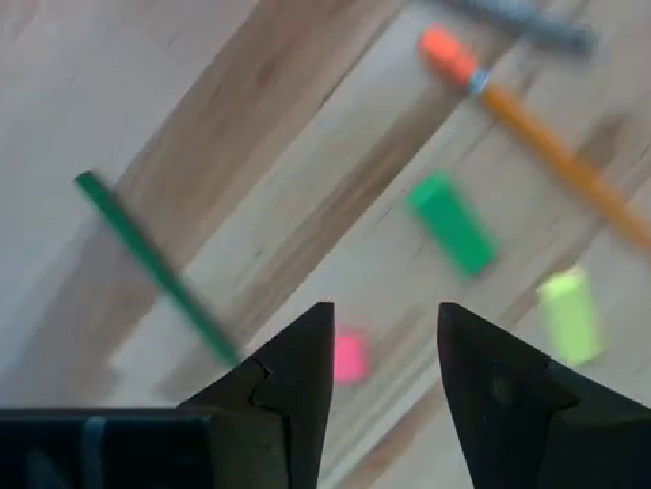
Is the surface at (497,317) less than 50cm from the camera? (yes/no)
Yes.
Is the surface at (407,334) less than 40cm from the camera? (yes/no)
Yes.
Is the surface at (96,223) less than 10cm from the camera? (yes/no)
No.
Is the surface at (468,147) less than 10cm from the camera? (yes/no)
No.
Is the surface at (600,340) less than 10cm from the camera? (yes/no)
No.
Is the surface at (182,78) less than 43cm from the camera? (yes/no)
Yes.
